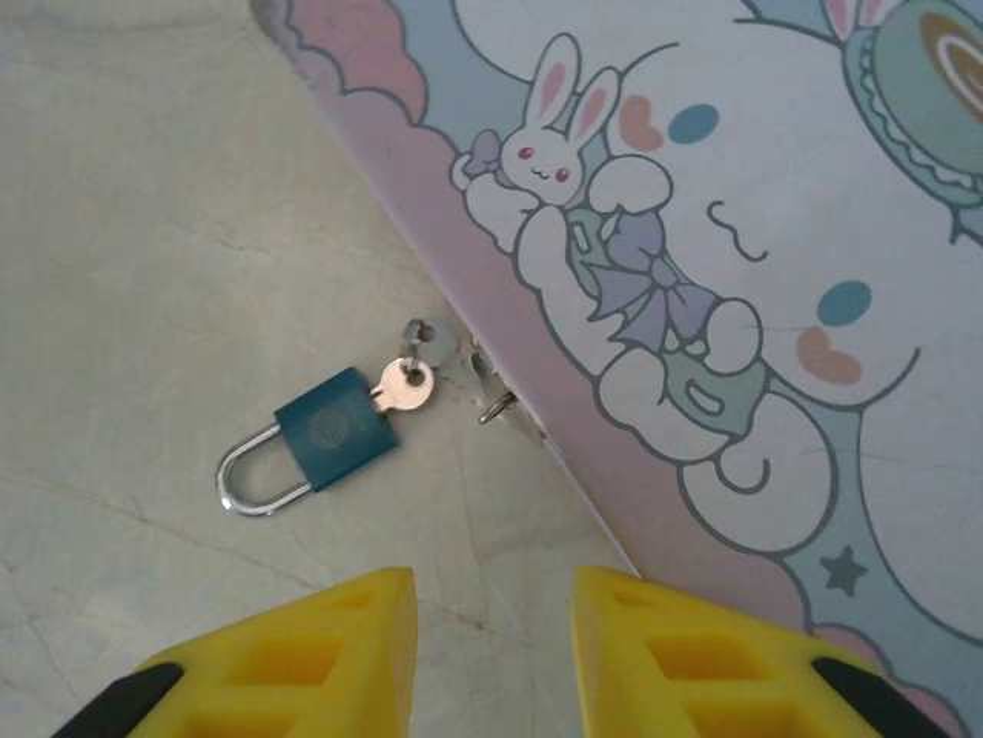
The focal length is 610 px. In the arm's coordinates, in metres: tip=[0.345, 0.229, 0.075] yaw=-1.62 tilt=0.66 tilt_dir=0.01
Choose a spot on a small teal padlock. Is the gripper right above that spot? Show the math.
Small teal padlock: at (326, 437)
Where the gripper would land: (505, 557)
Error right in the image ≈ -0.045 m
Error up in the image ≈ 0.031 m
Image right, in the arm's axes = (cos(yaw), sin(yaw)) = (cos(-1.62), sin(-1.62)) = (-0.049, -0.999)
Image up, in the arm's axes = (-sin(yaw), cos(yaw)) = (0.999, -0.049)
Move = error right × image right + error up × image up = -0.045 × (-0.049, -0.999) + 0.031 × (0.999, -0.049) = (0.033, 0.043) m
New position = tip + move = (0.345, 0.229) + (0.033, 0.043) = (0.378, 0.272) m
Length of the move = √(0.033² + 0.043²) = 0.054 m
Lined up (within 0.02 m)? 0.054 ≥ 0.02, so no
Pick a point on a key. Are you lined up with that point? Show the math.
Key: at (404, 385)
Where the gripper would land: (505, 557)
Error right in the image ≈ -0.025 m
Error up in the image ≈ 0.045 m
Image right, in the arm's axes = (cos(yaw), sin(yaw)) = (cos(-1.62), sin(-1.62)) = (-0.049, -0.999)
Image up, in the arm's axes = (-sin(yaw), cos(yaw)) = (0.999, -0.049)
Move = error right × image right + error up × image up = -0.025 × (-0.049, -0.999) + 0.045 × (0.999, -0.049) = (0.046, 0.023) m
New position = tip + move = (0.345, 0.229) + (0.046, 0.023) = (0.391, 0.252) m
Length of the move = √(0.046² + 0.023²) = 0.051 m
Lined up (within 0.02 m)? 0.051 ≥ 0.02, so no
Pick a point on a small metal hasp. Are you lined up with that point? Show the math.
Small metal hasp: at (493, 408)
Where the gripper would land: (505, 557)
Error right in the image ≈ -0.002 m
Error up in the image ≈ 0.038 m
Image right, in the arm's axes = (cos(yaw), sin(yaw)) = (cos(-1.62), sin(-1.62)) = (-0.049, -0.999)
Image up, in the arm's axes = (-sin(yaw), cos(yaw)) = (0.999, -0.049)
Move = error right × image right + error up × image up = -0.002 × (-0.049, -0.999) + 0.038 × (0.999, -0.049) = (0.038, 0.000) m
New position = tip + move = (0.345, 0.229) + (0.038, 0.000) = (0.383, 0.229) m
Length of the move = √(0.038² + 0.000²) = 0.038 m
Lined up (within 0.02 m)? 0.038 ≥ 0.02, so no
